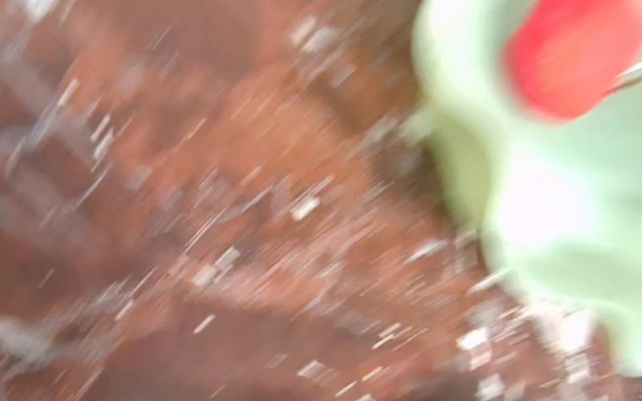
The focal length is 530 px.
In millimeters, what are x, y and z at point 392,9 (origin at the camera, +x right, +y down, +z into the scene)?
(30, -82, 278)

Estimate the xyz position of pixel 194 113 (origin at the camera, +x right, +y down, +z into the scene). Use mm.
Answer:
(-51, -31, 209)

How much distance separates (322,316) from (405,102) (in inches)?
4.16

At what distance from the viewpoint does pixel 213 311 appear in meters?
0.20

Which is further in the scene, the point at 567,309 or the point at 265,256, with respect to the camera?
the point at 567,309

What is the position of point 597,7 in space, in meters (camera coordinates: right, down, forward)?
(0.117, -0.076, 0.274)

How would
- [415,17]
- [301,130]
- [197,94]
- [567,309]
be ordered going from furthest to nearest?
[567,309] > [415,17] > [301,130] > [197,94]

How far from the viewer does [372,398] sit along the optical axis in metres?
0.23

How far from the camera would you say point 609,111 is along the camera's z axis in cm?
33.9

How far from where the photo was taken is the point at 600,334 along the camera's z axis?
1.050ft

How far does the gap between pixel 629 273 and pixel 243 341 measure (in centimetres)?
20.2

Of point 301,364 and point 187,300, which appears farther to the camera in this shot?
point 301,364

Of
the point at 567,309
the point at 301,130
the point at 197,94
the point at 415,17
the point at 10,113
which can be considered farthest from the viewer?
the point at 567,309

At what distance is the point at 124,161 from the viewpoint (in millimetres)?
190

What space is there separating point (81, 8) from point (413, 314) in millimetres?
181

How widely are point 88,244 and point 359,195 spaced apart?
120 millimetres

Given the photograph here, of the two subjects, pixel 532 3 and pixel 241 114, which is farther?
pixel 532 3

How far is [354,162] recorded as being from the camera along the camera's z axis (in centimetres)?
24.8

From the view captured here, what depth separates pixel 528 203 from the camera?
302mm

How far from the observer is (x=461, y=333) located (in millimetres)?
264

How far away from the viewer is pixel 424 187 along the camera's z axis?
0.27 m

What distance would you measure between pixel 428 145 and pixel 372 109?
35mm

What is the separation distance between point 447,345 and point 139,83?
17.5cm
